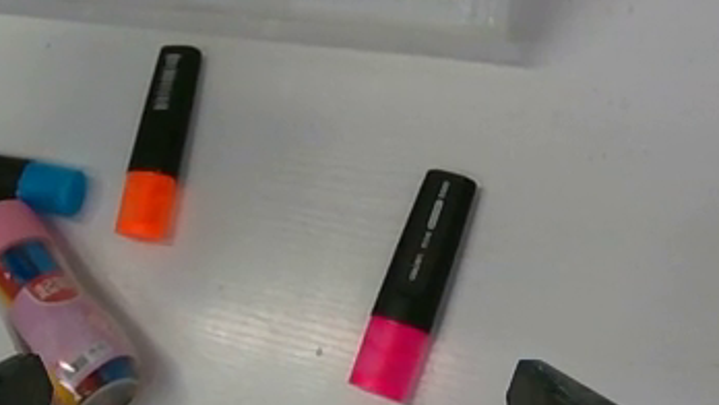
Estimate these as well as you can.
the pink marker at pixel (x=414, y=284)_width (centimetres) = 2.6
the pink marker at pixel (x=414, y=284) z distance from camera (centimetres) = 35.5
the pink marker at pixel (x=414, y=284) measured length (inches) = 4.0
